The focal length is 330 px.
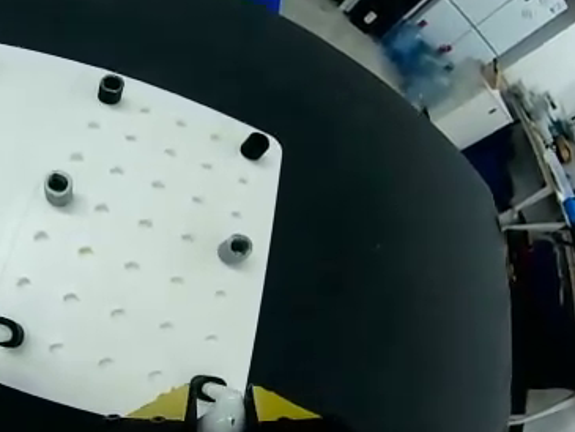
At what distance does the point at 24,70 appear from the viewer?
12.2 cm

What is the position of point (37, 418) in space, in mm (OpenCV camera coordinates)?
(-92, 75, 81)

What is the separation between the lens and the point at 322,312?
0.575ft

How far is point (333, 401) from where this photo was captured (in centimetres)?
15.8

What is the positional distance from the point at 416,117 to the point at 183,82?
28.5cm

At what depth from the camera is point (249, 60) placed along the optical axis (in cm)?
22.9

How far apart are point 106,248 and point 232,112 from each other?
4.55 inches

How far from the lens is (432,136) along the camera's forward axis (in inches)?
14.70

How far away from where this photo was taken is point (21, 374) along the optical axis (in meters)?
0.08

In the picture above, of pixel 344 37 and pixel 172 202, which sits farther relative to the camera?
pixel 344 37

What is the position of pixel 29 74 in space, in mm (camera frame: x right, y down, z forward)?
(-126, -80, 123)

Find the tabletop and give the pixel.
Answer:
[374,229]

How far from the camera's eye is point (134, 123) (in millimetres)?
146

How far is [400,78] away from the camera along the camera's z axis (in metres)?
2.49

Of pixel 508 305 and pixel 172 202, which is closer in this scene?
pixel 172 202

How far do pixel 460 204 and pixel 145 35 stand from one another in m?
0.35

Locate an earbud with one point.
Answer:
[216, 415]

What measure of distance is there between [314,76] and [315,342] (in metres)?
0.21
